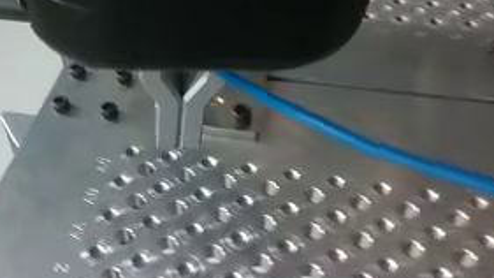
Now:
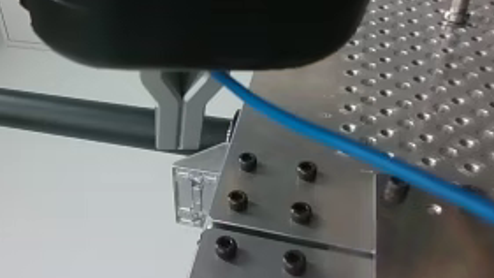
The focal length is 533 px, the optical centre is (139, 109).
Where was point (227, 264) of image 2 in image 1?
[74, 82]
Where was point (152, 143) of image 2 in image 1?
hidden
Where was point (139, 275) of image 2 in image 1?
hidden
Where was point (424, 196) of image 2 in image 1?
hidden
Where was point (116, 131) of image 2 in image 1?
[15, 8]
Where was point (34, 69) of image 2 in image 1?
out of view
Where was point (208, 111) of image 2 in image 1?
hidden
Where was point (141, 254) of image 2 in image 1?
hidden
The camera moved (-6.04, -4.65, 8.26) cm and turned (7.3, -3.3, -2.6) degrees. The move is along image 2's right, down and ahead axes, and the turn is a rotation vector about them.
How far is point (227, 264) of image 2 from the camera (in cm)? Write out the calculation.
Match in image 1: (74, 82)
Lens distortion: small
With the camera's turn undone = (74, 82) rotated by (-7.3, 3.3, 2.6) degrees = (105, 148)
Disparity in x = 105 - 227 = -122 px
Pixels from centre = 105 - 139 = -34 px
Depth = (focal length * move right - pixels from centre * move ahead) / disparity = (533 * (-6.04) - (-34) * 8.26) / (-122) = (-3219.32 - (-280.84)) / (-122) = -2938.48 / (-122) = 24.1 cm
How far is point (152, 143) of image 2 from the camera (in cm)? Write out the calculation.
Match in image 1: hidden, so can't triangulate
Depth by eye ~ 37.6 cm
